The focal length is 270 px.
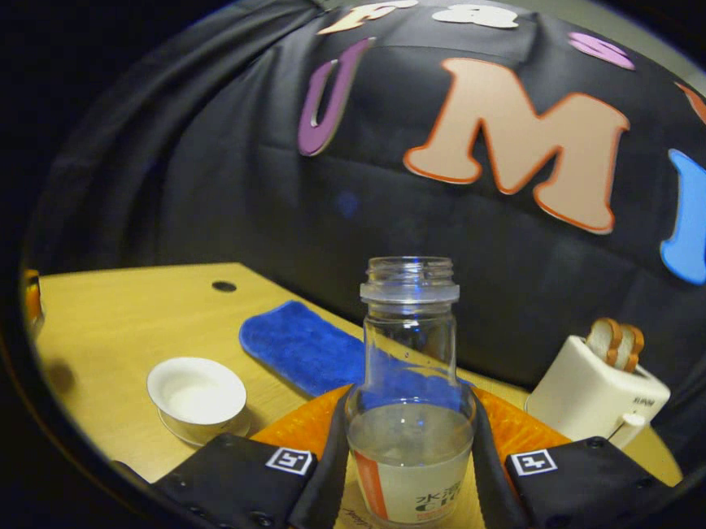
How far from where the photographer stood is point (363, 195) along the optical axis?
508 mm

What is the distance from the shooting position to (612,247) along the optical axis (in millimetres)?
278

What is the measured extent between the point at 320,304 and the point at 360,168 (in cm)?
35.5

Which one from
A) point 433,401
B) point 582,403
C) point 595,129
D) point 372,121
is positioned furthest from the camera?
point 372,121

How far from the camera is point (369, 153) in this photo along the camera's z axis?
488mm

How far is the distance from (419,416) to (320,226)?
52.7 cm

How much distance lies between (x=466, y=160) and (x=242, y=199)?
0.524m

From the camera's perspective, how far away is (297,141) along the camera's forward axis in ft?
1.836

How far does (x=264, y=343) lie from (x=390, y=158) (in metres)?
0.424

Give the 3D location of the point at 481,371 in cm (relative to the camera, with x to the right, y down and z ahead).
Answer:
(24.9, 24.8, 43.5)

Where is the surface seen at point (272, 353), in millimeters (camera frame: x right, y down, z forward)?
(-112, 127, 314)

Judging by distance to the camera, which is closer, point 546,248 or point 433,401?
point 433,401

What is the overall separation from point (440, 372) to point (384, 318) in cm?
3.6

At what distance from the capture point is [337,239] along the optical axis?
0.555m

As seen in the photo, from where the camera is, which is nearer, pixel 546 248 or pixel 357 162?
pixel 546 248

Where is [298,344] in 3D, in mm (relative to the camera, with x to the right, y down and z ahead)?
(-79, 122, 340)

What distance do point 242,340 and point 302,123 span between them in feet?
1.755

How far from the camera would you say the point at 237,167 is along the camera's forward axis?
585 millimetres

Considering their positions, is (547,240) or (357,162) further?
(357,162)

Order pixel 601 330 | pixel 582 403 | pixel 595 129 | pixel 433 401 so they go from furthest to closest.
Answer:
pixel 595 129
pixel 601 330
pixel 582 403
pixel 433 401

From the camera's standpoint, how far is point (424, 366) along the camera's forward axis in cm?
9.6

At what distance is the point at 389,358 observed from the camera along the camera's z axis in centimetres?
10.0

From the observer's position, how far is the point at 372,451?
85 millimetres
